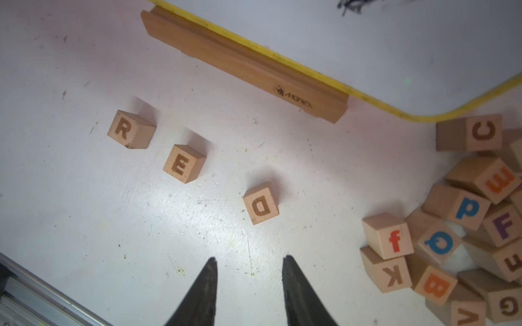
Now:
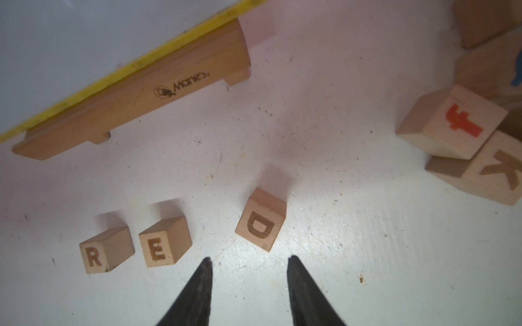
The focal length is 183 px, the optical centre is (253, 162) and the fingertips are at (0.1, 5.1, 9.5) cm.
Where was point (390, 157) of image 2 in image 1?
[350, 228]
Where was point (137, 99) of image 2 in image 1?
[261, 77]
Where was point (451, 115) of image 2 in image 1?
[393, 234]
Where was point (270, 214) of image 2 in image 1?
[272, 205]
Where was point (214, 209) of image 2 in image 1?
[230, 170]
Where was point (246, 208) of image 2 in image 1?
[259, 190]
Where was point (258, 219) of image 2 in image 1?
[262, 202]
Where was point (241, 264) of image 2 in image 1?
[219, 217]
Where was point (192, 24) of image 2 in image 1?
[327, 74]
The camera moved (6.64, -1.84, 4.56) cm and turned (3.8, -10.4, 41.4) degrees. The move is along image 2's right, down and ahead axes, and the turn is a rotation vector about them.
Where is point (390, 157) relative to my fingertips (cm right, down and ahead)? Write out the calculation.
Same point in image 1: (350, 228)
Lens distortion: small, but non-square pixels can throw off triangulation
Depth by eye ≈ 14.3 cm
Right of the camera = (x - centre x) * depth / focal length = (390 - 253) * 14.3 / 183 = 10.7 cm
Down from the camera = (y - centre y) * depth / focal length = (157 - 162) * 14.3 / 183 = -0.4 cm
From the fingertips = (right, down, depth) - fingertips = (10.7, -0.4, 14.3) - (0.1, 5.1, 9.5) = (10.6, -5.5, 4.8) cm
If I closed now, would that point be between the fingertips? no
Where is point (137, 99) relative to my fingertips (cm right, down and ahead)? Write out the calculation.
Same point in image 1: (261, 77)
Lens distortion: small
Corrected for the turn = (261, 77) rotated by (-3.8, 10.4, -41.4) degrees = (238, 95)
Shift in x = 238 - 137 = 101 px
Pixels from centre = 238 - 253 = -15 px
Depth = (focal length * move right - pixels from centre * move ahead) / shift = (183 * 6.64 - (-15) * 4.56) / 101 = (1215.12 - (-68.4)) / 101 = 1283.52 / 101 = 12.7 cm
Right of the camera ≈ -7.9 cm
Down from the camera ≈ -4.2 cm
From the fingertips = (right, down, depth) - fingertips = (-7.9, -4.2, 12.7) - (0.1, 5.1, 9.5) = (-8.0, -9.3, 3.2) cm
If I closed now, would that point be between the fingertips? no
